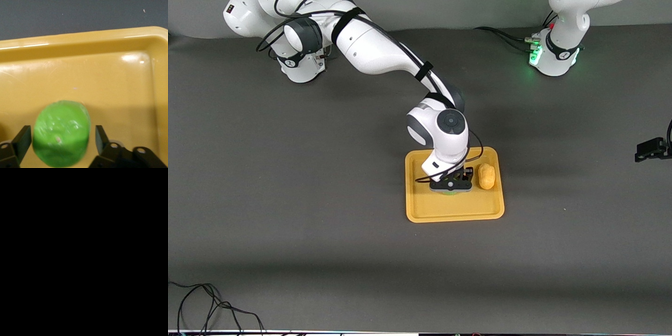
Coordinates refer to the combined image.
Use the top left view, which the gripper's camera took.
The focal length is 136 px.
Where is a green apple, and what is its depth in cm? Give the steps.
Location: (61, 136)
Edges: (33, 131), (89, 136)
Apparent size = √((89 - 33)² + (136 - 131)²) = 56 px
True size ≈ 5.7 cm
Depth = focal length × true size / apparent size = 136 × 5.7 / 56 = 13.8 cm
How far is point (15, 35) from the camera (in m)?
0.212
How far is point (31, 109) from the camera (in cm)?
20.9
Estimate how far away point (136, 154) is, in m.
0.097
